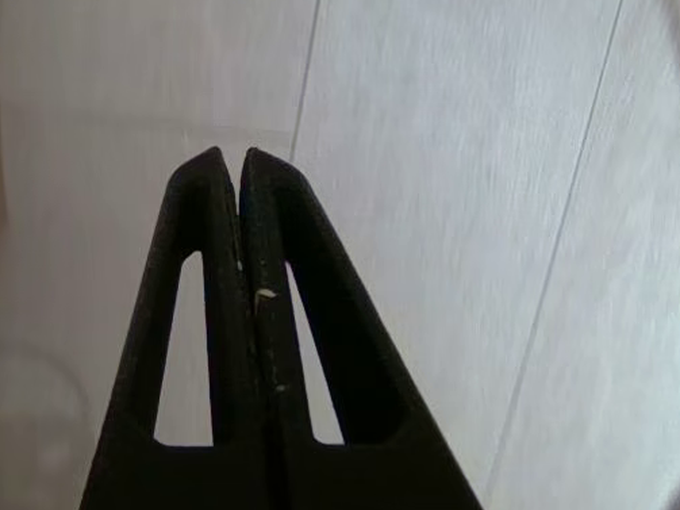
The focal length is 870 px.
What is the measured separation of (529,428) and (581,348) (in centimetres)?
7.5

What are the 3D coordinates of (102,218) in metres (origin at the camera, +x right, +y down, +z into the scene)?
(-0.173, -0.026, 0.614)

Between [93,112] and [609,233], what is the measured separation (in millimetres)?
387

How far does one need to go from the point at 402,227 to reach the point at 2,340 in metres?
0.307

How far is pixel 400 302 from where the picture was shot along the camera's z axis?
66.2 centimetres

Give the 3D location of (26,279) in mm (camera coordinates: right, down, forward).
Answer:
(-229, 19, 612)

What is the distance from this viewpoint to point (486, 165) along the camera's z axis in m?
0.655

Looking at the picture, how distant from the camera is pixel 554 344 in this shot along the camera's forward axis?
0.716 metres

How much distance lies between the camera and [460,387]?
70.7 cm

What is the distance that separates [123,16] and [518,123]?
0.289 metres

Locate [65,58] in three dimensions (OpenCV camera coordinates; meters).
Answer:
(-0.188, -0.135, 0.571)

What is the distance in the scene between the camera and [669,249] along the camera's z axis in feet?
2.344

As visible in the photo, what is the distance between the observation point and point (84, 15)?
56.5 centimetres

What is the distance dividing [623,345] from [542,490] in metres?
0.133

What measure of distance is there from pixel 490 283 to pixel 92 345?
300mm

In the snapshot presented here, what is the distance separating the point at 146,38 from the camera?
582 millimetres

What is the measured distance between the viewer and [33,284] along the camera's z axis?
2.015 feet

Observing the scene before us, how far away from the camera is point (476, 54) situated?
2.073 feet
